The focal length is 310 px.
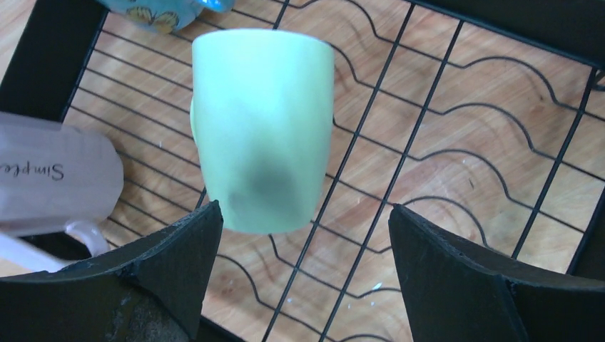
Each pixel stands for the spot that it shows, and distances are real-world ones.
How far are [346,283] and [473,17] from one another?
8.83 inches

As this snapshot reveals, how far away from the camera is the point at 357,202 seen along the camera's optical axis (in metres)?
0.24

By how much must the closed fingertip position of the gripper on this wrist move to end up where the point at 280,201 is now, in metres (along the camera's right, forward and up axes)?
(-0.013, 0.014, 0.003)

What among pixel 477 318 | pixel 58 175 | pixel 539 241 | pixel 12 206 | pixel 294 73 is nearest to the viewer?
pixel 477 318

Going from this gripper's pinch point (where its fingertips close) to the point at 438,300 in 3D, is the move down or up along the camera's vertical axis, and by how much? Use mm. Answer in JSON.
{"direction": "down", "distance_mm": 22}

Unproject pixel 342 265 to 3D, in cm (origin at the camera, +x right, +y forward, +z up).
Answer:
(2.7, 24.0, -7.1)

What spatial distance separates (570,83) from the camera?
0.713 ft

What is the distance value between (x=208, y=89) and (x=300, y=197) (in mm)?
72

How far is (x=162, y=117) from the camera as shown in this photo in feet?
0.90

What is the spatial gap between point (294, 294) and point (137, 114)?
0.21 m

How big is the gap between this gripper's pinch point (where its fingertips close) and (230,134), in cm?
5.2

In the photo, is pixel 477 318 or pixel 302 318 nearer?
pixel 477 318

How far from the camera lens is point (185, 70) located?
270 mm

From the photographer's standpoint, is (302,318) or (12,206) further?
(302,318)

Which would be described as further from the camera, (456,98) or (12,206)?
(456,98)

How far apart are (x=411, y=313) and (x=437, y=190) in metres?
0.13

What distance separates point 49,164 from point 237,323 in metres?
0.18

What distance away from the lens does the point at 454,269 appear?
86 mm

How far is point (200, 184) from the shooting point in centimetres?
26.5

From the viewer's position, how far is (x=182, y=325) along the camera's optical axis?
10.1cm

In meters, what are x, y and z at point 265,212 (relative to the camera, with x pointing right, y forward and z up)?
(-0.022, 0.164, -0.021)

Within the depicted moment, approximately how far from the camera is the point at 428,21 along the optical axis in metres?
0.24

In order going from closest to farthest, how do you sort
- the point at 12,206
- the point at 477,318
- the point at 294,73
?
the point at 477,318 → the point at 294,73 → the point at 12,206

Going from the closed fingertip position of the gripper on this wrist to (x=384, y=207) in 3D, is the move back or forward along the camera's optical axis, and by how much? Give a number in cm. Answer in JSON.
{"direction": "forward", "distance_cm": 8.7}

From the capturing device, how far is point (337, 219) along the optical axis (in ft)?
0.80

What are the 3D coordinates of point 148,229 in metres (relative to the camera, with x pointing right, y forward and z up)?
(-0.142, 0.272, -0.049)

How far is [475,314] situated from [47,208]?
0.762 feet
